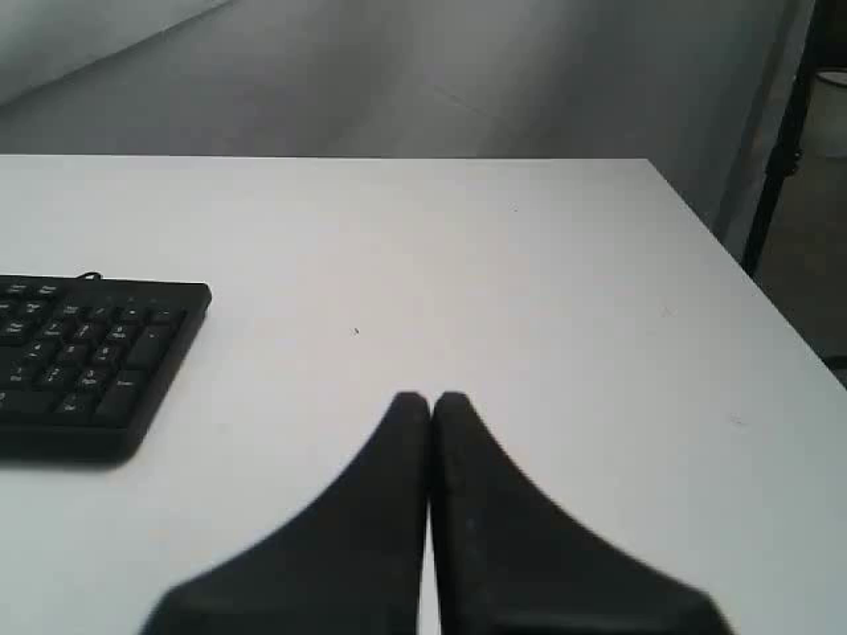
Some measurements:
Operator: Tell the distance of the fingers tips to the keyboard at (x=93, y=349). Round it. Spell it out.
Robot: Twenty-eight centimetres.
